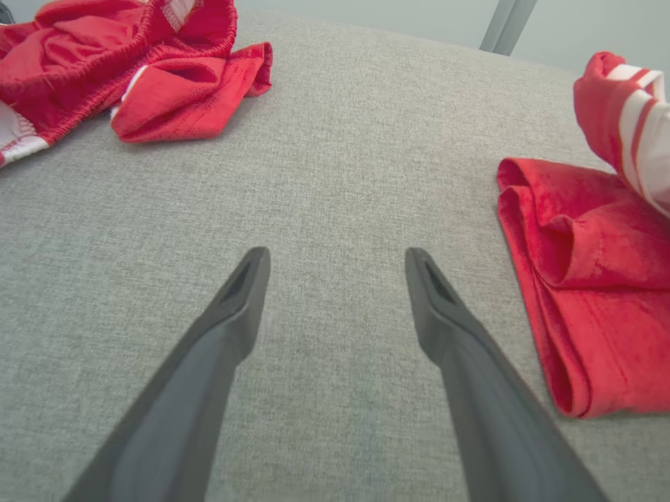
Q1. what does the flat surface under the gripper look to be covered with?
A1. Grey woven fabric

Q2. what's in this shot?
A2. Two gripper fingers reach over a grey surface, with crumpled red and white cloth items at the upper left and on the right.

Q3. The garment at (578,279) vs point (640,27), which is nearer the lens? Return JSON.
A3. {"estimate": "garment at (578,279)"}

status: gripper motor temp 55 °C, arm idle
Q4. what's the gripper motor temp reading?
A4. The gripper motor temp is 55 °C.

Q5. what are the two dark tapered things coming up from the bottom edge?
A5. They look like the fingers of the gripper.

